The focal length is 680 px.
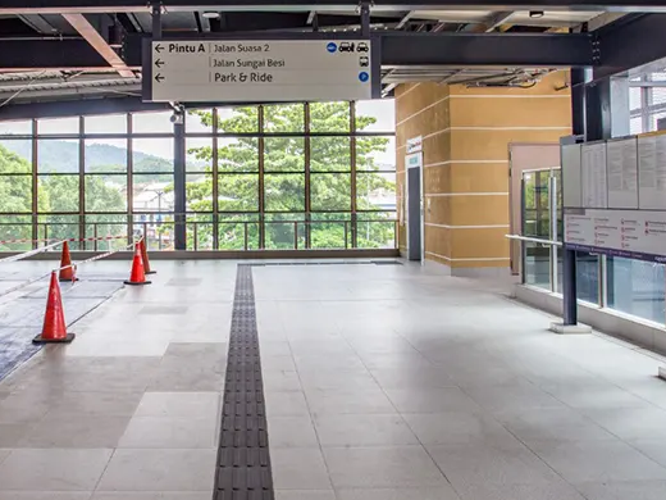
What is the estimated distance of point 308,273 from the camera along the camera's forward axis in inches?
527

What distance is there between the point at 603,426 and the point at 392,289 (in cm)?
659

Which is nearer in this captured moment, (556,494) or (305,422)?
(556,494)

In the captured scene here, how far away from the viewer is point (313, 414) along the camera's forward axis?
472 cm

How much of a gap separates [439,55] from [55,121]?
38.4ft

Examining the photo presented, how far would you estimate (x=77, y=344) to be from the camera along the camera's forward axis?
6647 millimetres

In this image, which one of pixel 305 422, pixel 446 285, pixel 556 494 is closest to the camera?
pixel 556 494

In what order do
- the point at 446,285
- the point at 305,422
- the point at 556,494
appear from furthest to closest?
1. the point at 446,285
2. the point at 305,422
3. the point at 556,494

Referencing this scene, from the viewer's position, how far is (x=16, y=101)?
15370mm

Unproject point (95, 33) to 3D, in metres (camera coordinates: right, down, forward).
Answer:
(-2.50, -2.27, 6.69)

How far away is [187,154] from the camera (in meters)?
16.7

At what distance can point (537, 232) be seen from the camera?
940 cm

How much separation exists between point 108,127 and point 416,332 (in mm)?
11599

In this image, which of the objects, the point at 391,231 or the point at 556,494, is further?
the point at 391,231

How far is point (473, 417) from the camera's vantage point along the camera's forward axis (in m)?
4.74

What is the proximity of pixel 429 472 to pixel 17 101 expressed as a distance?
14.9 m

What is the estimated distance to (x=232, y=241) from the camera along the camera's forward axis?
16.8 meters

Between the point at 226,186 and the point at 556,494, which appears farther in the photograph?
the point at 226,186

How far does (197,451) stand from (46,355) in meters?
2.81

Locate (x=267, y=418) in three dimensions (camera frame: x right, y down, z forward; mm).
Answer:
(-460, 1107, 4618)

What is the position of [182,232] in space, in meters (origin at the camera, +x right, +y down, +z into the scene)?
(-3.75, -0.44, 16.42)

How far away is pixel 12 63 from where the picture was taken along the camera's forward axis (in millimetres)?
8117

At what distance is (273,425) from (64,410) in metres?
1.45
